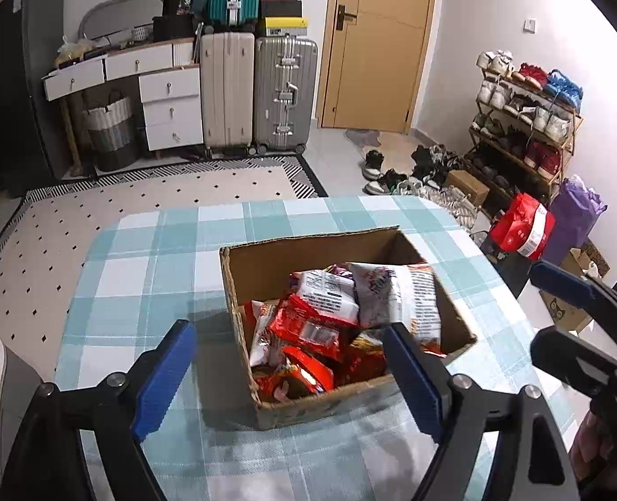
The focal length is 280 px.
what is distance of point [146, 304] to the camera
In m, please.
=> 0.30 m
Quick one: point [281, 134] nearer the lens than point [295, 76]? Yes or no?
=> no
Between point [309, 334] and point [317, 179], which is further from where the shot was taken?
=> point [317, 179]
